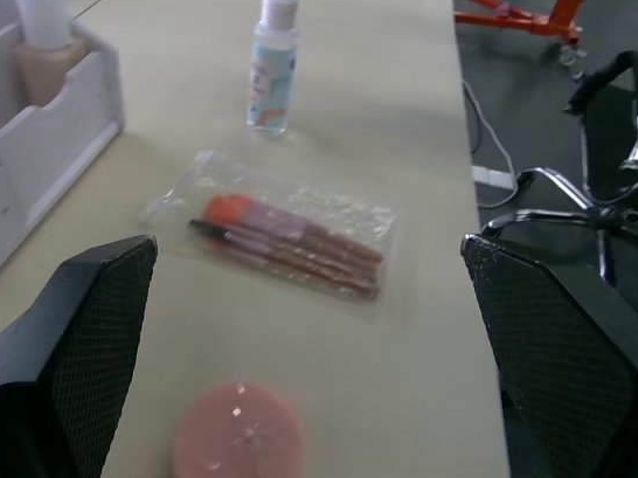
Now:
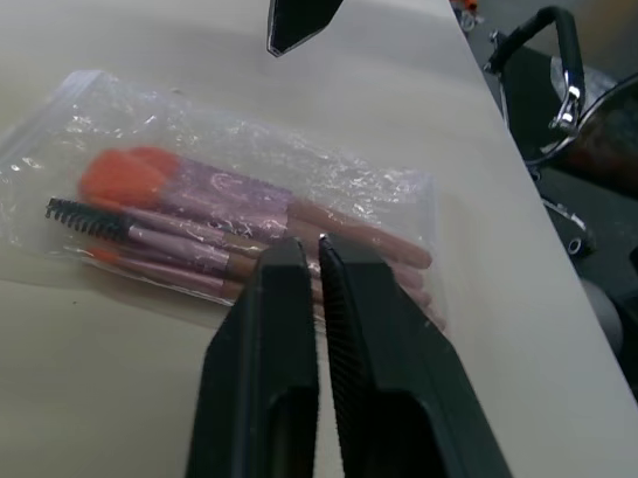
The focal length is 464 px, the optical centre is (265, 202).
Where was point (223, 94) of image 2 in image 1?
[281, 163]
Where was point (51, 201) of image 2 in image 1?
[191, 220]
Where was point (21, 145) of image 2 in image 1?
[177, 192]
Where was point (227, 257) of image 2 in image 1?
[269, 249]
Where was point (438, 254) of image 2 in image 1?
[391, 256]
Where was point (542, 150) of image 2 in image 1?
[622, 189]
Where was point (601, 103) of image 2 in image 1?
out of view
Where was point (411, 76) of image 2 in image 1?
[408, 147]
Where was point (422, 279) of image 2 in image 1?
[374, 268]
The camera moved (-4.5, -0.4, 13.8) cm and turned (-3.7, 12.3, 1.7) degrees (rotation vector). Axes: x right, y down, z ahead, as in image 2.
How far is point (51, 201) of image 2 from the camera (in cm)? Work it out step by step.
In image 1: (191, 220)
Lens distortion: small
Corrected for the turn = (191, 220) rotated by (3.7, -12.3, -1.7) degrees = (84, 194)
Parallax in x = 84 − 51 = 33 px
Pixels from centre = 84 − 265 = -181 px
Depth = (focal length × move right − pixels from centre × move ahead) ÷ parallax = (464 × (-4.5) − (-181) × 13.8) ÷ 33 = (-2088 − (-2497.8)) ÷ 33 = 409.8 ÷ 33 = 12.4 cm
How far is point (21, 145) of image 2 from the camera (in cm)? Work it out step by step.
In image 1: (177, 192)
Lens distortion: small
Corrected for the turn = (177, 192) rotated by (3.7, -12.3, -1.7) degrees = (66, 164)
Parallax in x = 66 − 21 = 45 px
Pixels from centre = 66 − 265 = -199 px
Depth = (focal length × move right − pixels from centre × move ahead) ÷ parallax = (464 × (-4.5) − (-199) × 13.8) ÷ 45 = (-2088 − (-2746.2)) ÷ 45 = 658.2 ÷ 45 = 14.6 cm
